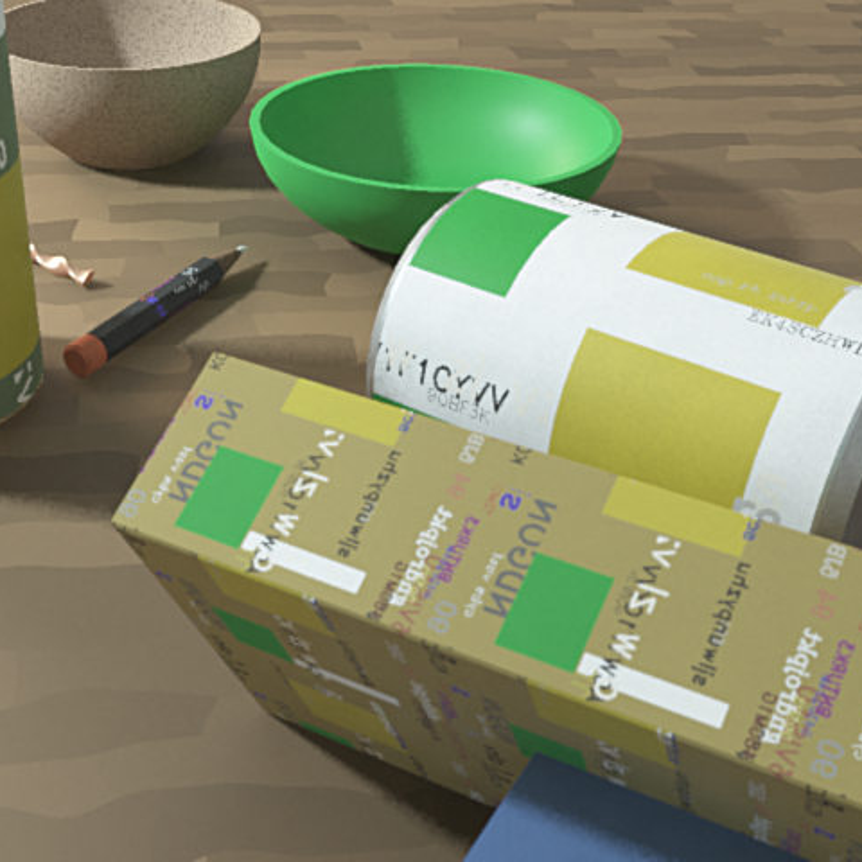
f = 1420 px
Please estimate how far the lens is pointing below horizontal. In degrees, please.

32°.

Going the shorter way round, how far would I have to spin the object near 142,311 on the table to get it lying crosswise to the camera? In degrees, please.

64°.

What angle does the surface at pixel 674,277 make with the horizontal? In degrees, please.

17°.

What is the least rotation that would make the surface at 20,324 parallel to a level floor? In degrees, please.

90°.

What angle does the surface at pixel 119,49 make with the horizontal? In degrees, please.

65°.

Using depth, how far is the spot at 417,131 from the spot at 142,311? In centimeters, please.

15.9 cm.

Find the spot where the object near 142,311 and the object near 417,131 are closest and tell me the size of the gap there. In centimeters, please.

2.0 cm.

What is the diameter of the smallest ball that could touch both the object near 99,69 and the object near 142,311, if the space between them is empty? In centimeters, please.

7.0 cm.

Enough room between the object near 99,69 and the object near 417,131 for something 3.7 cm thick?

Nope.

